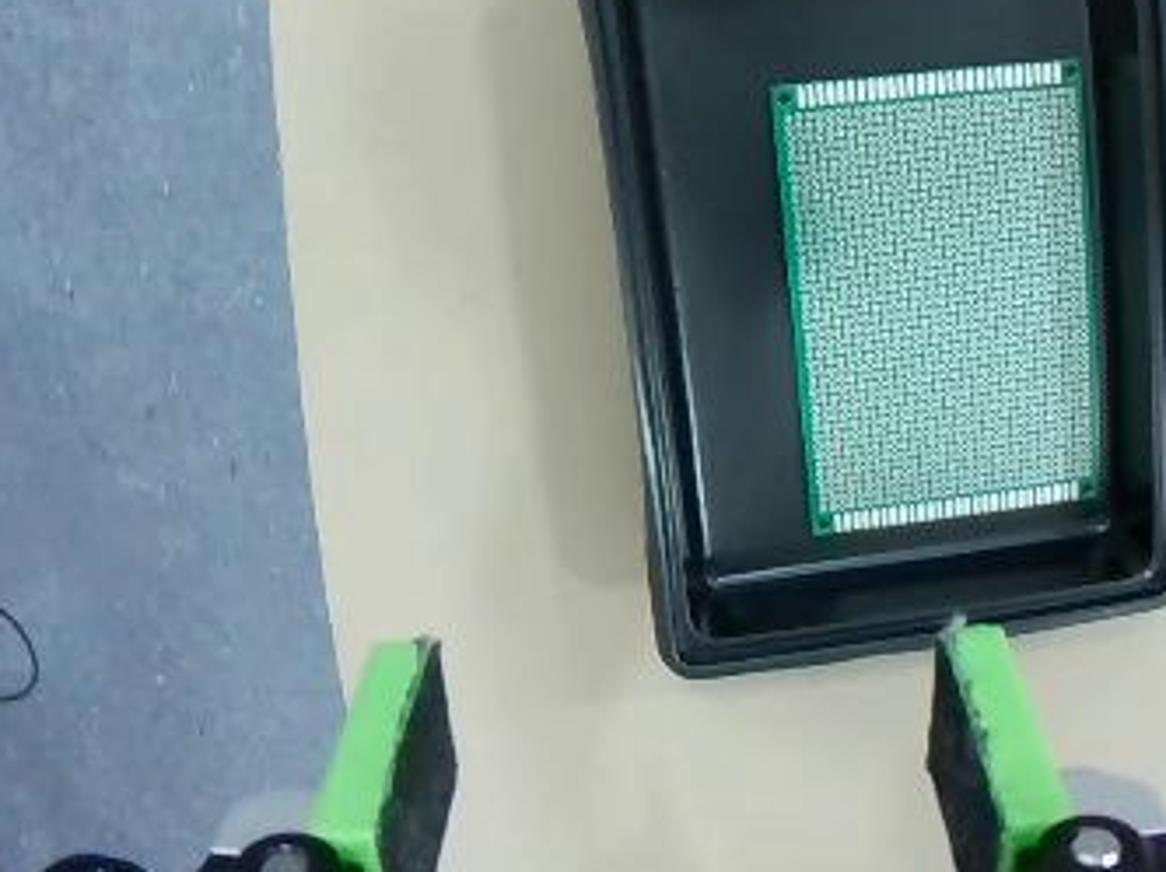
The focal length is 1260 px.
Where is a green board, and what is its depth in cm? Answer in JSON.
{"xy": [936, 183], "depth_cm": 31.2}
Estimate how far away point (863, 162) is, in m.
0.310
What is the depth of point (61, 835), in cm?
136.1
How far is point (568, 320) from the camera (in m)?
0.320
